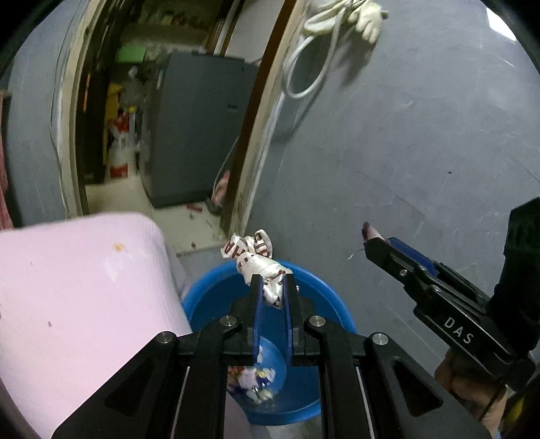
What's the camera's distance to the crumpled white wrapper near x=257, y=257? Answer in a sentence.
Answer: In camera coordinates, the crumpled white wrapper near x=257, y=257 has a depth of 5.6 in.
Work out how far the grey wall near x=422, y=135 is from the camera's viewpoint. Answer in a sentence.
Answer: Seen from the camera, the grey wall near x=422, y=135 lies at a depth of 16.3 in.
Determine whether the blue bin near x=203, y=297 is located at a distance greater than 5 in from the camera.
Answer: Yes.
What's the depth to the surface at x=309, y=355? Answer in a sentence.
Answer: Along the camera's viewing axis, the surface at x=309, y=355 is 2.5 in out.
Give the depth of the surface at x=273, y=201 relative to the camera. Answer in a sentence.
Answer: The camera's distance to the surface at x=273, y=201 comes out to 37.1 in.
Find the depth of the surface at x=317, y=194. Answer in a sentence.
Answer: The distance from the camera to the surface at x=317, y=194 is 29.3 in.
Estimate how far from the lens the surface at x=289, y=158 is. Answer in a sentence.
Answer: In camera coordinates, the surface at x=289, y=158 has a depth of 32.5 in.
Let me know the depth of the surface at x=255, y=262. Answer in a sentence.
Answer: The distance between the lens and the surface at x=255, y=262 is 5.5 in.
